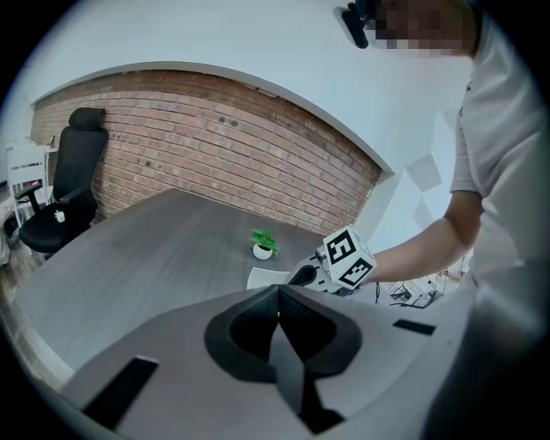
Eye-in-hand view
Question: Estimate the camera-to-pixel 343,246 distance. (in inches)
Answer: 7.8 in.

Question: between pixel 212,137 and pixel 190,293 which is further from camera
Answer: Pixel 212,137.

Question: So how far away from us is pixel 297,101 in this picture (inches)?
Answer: 20.2 in.

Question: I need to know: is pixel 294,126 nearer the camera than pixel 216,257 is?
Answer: No.

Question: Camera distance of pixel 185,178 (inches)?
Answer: 25.5 in.

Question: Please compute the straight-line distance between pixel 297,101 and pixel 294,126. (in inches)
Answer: 5.5 in.

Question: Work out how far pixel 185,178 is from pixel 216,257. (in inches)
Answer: 23.3 in.

